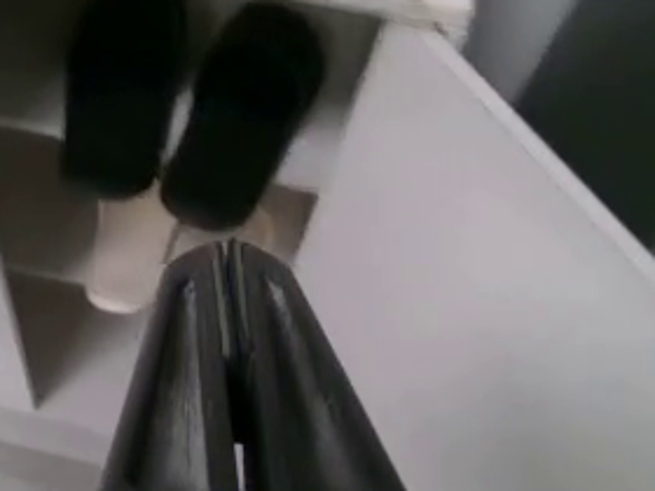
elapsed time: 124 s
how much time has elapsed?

124 seconds

Which one is deeper in the image, pixel [200, 209] or pixel [274, 29]?

In this photo, of pixel [274, 29] and pixel [200, 209], the more distant one is pixel [274, 29].

For this image, determine the depth of the black slippers seen at [242, 113]. Round it.

The scene depth at the black slippers seen at [242, 113] is 26 inches.

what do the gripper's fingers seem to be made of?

they look like dark plastic or rubber.

Estimate the camera's range to pixel [382, 213]. Round it.

The z-distance from the camera to pixel [382, 213] is 21 inches.

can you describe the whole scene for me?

a dark gripper is pointing into a white shelf or cabinet that holds some footwear. two black slippers sit side by side, with a paler beige pair partly visible beneath them. a plain white panel fills much of the right side, and the image is a bit blurry.

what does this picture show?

it shows a dark gripper reaching toward black and beige slippers in a white shelf unit.

